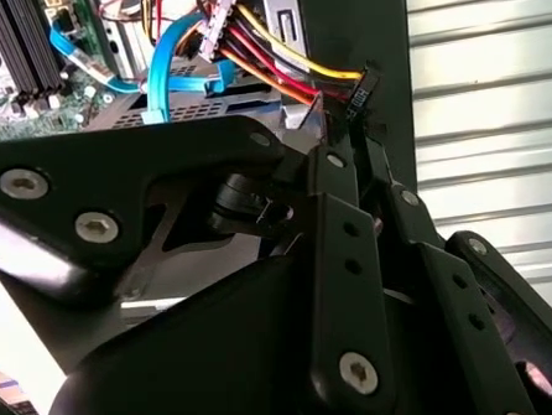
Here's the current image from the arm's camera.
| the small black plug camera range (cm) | 16 |
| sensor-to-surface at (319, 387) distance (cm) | 6 |
